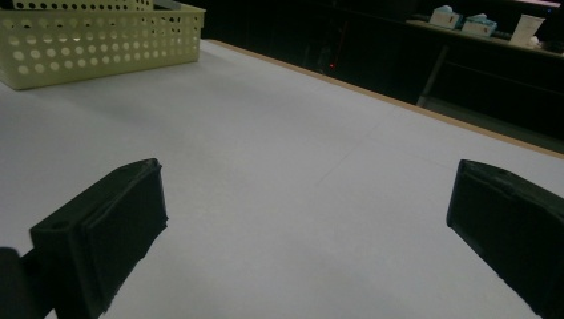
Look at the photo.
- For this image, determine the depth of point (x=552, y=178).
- 0.335m
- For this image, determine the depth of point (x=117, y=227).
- 0.062m
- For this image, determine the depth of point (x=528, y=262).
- 0.064m
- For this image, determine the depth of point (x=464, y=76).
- 1.469m
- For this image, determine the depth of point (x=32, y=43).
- 0.310m
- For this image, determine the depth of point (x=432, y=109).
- 1.567m
